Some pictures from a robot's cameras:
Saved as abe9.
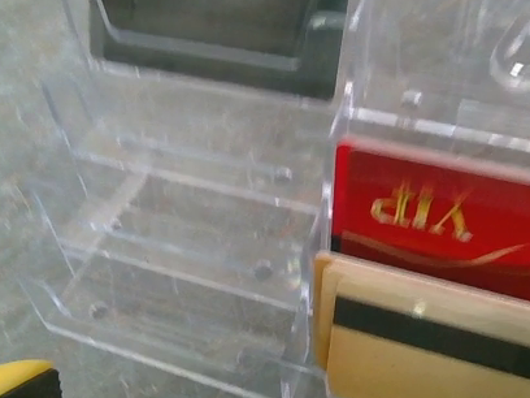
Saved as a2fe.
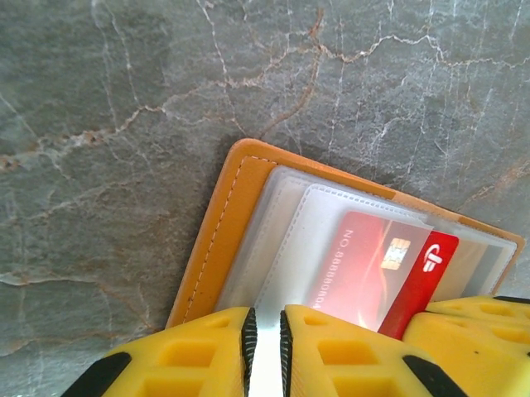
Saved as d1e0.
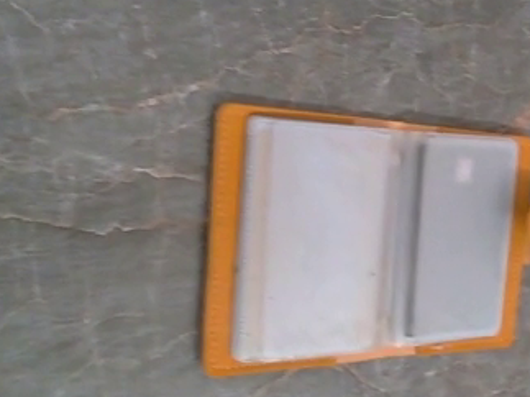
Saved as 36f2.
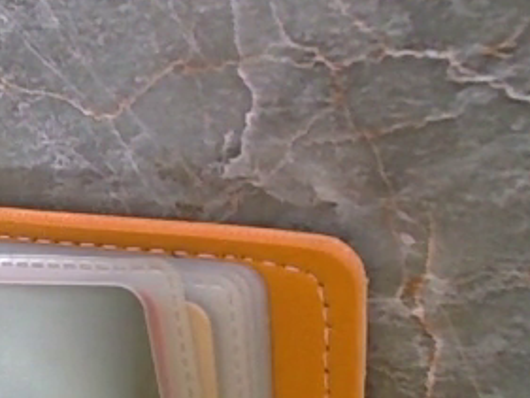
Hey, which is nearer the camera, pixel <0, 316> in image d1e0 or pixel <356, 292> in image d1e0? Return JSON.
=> {"answer": "pixel <0, 316> in image d1e0"}
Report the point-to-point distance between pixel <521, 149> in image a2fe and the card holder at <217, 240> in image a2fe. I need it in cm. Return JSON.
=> {"answer_cm": 13.8}
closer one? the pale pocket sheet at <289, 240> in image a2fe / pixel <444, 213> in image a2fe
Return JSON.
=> {"answer": "pale pocket sheet at <289, 240> in image a2fe"}
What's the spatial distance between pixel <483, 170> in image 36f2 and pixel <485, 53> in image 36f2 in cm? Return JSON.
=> {"answer_cm": 1.2}
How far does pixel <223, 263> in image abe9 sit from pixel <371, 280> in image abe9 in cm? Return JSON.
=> {"answer_cm": 8.7}
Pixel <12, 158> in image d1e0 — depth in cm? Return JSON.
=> {"answer_cm": 22.4}
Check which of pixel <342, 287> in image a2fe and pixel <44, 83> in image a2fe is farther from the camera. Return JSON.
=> {"answer": "pixel <342, 287> in image a2fe"}
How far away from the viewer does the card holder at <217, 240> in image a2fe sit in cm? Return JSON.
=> {"answer_cm": 8.3}
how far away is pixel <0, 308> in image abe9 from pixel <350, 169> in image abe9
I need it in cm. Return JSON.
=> {"answer_cm": 15.4}
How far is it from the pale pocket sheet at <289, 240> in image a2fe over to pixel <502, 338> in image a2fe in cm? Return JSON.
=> {"answer_cm": 8.1}
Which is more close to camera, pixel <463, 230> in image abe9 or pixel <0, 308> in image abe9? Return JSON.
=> {"answer": "pixel <463, 230> in image abe9"}
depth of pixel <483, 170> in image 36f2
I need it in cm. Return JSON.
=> {"answer_cm": 7.7}
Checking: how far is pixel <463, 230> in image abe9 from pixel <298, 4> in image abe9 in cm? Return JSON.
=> {"answer_cm": 8.2}
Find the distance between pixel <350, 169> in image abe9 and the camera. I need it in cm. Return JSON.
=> {"answer_cm": 14.2}
